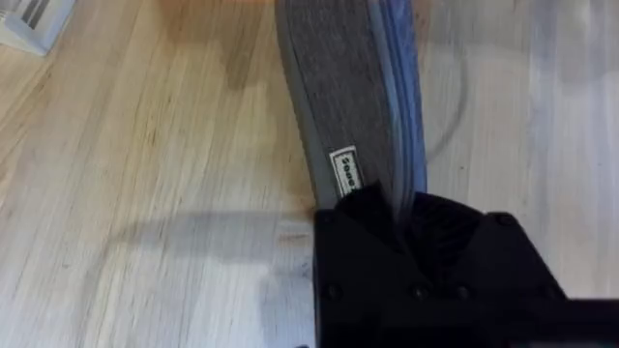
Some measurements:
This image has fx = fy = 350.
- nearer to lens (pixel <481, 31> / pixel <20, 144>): Pixel <20, 144>
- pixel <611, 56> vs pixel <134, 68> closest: Pixel <134, 68>
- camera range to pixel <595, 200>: 28.1 centimetres
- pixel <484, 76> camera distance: 29.2 centimetres
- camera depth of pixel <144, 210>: 24.2 centimetres
